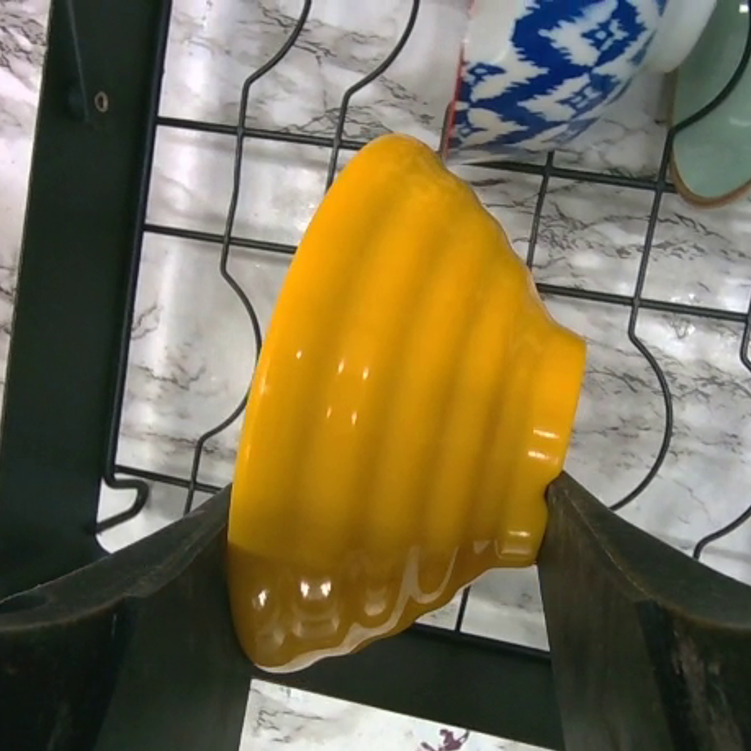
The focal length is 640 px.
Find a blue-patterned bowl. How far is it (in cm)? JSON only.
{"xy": [560, 67], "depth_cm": 13.5}
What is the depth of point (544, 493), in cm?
12.5
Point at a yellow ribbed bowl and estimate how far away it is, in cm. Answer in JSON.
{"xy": [398, 377], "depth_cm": 10.5}
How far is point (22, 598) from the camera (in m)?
0.079
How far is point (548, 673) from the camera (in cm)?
21.0
